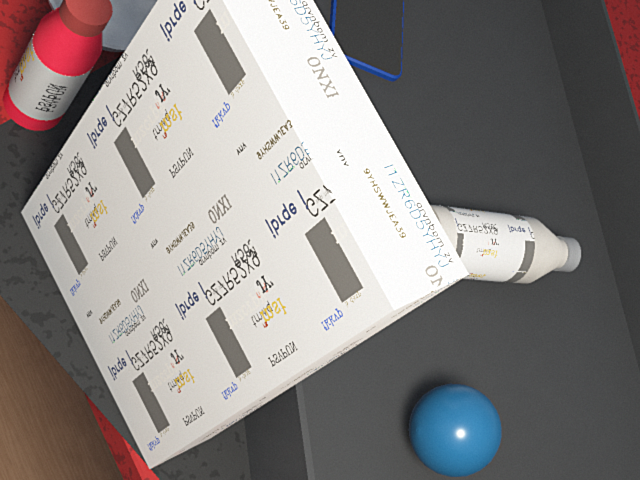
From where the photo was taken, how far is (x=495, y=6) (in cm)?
105.7

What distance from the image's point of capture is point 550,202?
38.47 inches

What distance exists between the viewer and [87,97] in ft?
2.543

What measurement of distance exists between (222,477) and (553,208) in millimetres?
431

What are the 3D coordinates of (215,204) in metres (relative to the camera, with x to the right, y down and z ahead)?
(-0.053, -0.018, 0.537)

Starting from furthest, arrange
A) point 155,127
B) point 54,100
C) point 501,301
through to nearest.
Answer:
1. point 501,301
2. point 54,100
3. point 155,127

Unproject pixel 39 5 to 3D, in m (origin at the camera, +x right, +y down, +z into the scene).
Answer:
(-0.208, -0.174, 0.788)

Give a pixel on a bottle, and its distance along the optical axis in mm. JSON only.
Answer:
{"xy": [505, 245], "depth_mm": 846}

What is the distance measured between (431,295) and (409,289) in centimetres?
3.2

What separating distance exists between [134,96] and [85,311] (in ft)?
0.584

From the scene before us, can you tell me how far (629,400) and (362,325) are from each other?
1.702ft

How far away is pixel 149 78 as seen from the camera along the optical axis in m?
0.548

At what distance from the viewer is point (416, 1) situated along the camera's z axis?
1.000m

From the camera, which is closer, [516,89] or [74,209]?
[74,209]

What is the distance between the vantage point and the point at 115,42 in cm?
80.1

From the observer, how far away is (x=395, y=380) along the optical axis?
2.641 ft

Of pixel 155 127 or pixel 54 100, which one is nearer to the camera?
pixel 155 127

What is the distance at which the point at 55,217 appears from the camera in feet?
2.213
